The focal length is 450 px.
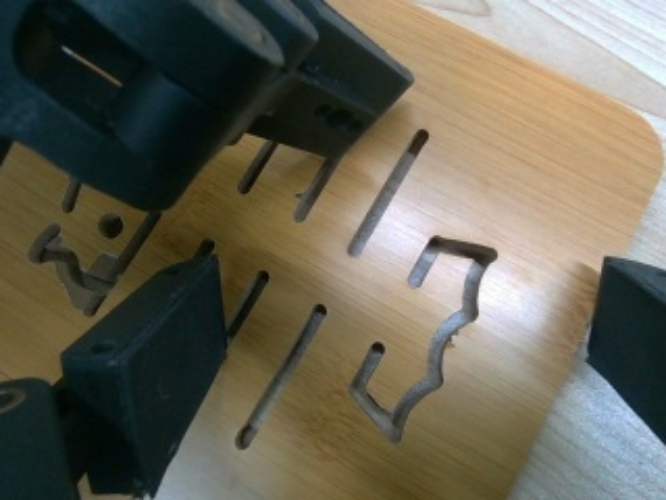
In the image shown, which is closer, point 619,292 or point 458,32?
point 619,292

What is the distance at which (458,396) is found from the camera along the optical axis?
0.276 feet

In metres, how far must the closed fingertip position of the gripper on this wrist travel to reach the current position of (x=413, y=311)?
0.02

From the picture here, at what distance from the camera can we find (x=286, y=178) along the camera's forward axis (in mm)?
103

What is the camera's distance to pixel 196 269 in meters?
0.08

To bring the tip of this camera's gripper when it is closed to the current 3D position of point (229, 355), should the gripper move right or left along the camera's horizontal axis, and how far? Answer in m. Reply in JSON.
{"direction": "left", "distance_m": 0.038}

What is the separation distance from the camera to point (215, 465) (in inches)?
3.60

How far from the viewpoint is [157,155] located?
0.147 ft

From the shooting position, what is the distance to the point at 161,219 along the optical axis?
100 millimetres

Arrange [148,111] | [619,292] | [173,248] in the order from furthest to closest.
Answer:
[173,248], [619,292], [148,111]

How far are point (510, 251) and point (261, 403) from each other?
0.190ft

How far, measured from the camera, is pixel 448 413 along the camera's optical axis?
8.4cm

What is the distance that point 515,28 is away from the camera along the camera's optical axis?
0.12 metres

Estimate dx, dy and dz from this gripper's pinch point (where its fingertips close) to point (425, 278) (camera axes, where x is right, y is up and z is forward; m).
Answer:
(0.001, 0.001, -0.021)

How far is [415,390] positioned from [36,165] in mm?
96

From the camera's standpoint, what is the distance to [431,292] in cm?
8.9

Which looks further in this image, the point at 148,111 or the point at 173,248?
the point at 173,248

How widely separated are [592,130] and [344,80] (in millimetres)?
54

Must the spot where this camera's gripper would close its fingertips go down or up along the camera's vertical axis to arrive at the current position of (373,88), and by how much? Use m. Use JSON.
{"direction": "up", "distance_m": 0.038}

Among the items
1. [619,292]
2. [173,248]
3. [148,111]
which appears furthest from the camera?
[173,248]

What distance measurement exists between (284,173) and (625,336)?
0.247 feet

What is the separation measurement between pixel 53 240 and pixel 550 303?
0.10 meters

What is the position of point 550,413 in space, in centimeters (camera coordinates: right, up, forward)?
(5.0, -3.7, 9.9)

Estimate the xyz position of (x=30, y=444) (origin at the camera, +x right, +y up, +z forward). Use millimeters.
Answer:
(-32, -21, 51)

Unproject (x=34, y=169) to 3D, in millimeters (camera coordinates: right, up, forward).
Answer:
(-66, 18, 106)

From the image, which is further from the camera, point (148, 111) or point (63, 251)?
point (63, 251)

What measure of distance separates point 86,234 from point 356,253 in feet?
0.19
